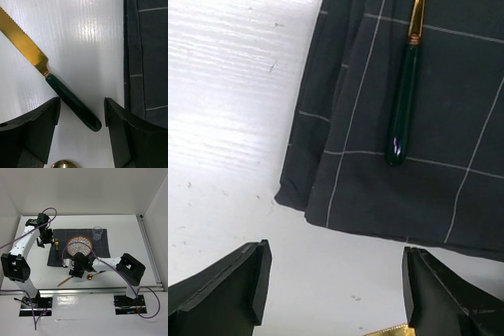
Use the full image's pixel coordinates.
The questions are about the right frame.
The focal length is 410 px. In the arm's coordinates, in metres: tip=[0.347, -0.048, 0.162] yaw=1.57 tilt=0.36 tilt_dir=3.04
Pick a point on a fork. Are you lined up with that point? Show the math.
Fork: pixel (406, 92)
Going straight down, the gripper lands at: (334, 132)
Offset right in the image ≈ 0.046 m
Offset up in the image ≈ 0.025 m
Image right, in the arm's axes = (cos(yaw), sin(yaw)) = (cos(1.57), sin(1.57)) = (0.001, 1.000)
Image up, in the arm's axes = (-sin(yaw), cos(yaw)) = (-1.000, 0.001)
Move = offset right × image right + offset up × image up = 0.046 × (0.001, 1.000) + 0.025 × (-1.000, 0.001) = (-0.025, 0.046) m
Target = tip + move = (0.347, -0.048) + (-0.025, 0.046) = (0.322, -0.002) m
Distance to move = √((-0.025)² + 0.046²) = 0.052 m
Lined up (within 0.02 m)? 0.052 ≥ 0.02, so no
